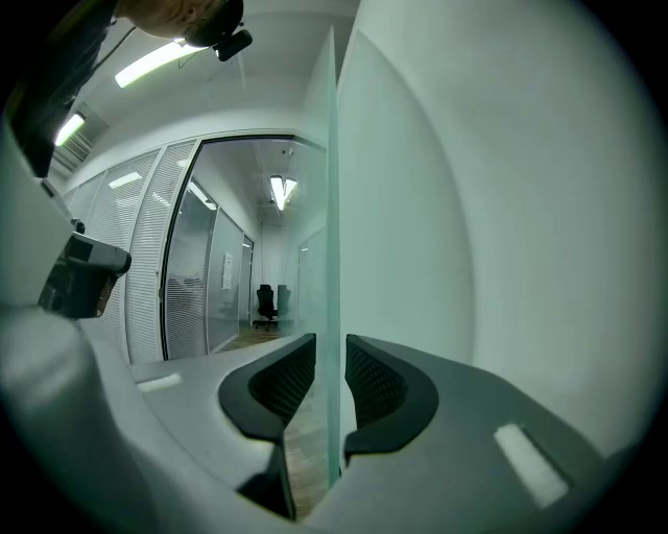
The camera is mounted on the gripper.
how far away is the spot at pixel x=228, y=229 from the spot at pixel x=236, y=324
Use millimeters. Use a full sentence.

From the spot at pixel x=236, y=324 to the spot at pixel x=228, y=229 it is 1633 mm.

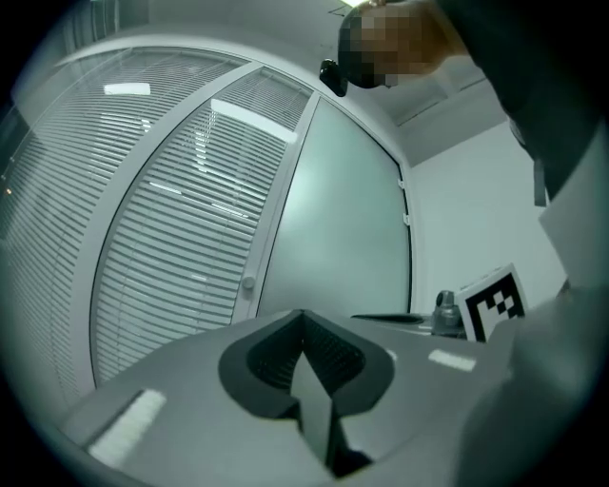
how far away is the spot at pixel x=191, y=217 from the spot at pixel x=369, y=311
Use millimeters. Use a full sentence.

From the spot at pixel x=369, y=311 to the spot at pixel x=191, y=217 it is 642 mm.

